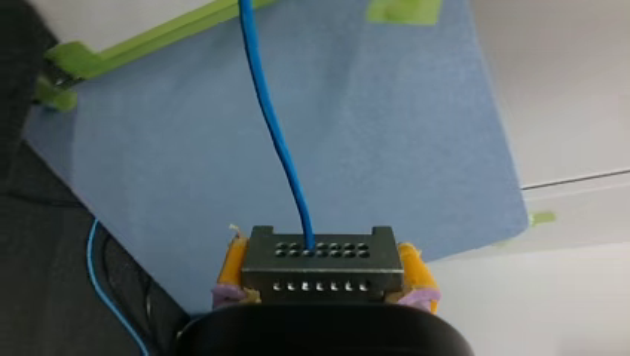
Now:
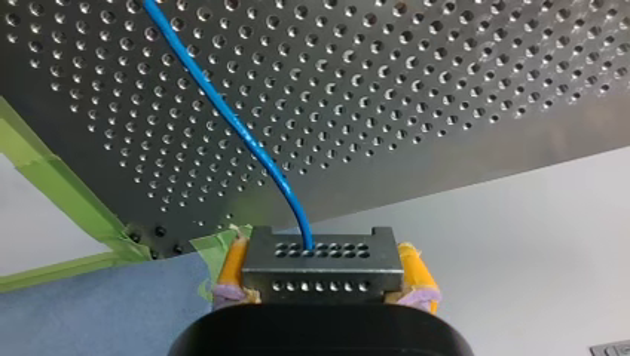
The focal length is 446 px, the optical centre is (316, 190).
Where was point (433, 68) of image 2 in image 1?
out of view
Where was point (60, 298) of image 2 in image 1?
[203, 67]
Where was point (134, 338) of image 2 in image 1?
[278, 109]
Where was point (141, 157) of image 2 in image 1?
out of view
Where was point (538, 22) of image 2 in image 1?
out of view
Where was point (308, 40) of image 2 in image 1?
out of view
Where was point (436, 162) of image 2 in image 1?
out of view
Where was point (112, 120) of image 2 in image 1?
out of view
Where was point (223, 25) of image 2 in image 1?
out of view
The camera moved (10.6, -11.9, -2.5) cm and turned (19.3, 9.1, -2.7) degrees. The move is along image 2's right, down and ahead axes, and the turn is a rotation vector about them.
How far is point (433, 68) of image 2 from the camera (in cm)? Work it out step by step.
Match in image 1: out of view, so can't triangulate
Depth ≈ 32.2 cm
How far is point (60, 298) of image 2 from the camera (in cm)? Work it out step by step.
Match in image 1: (203, 67)
Lens distortion: small
Corrected for the turn = (203, 67) rotated by (-19.3, -9.1, 2.7) degrees = (132, 211)
Shift in y = 211 − 298 = -87 px
Pixels from centre = 211 − 190 = 21 px
Depth = (focal length × move down − pixels from centre × move ahead) ÷ shift = (446 × (-11.9) − 21 × (-2.5)) ÷ (-87) = (-5307.4 − (-52.5)) ÷ (-87) = -5254.9 ÷ (-87) = 60.4 cm
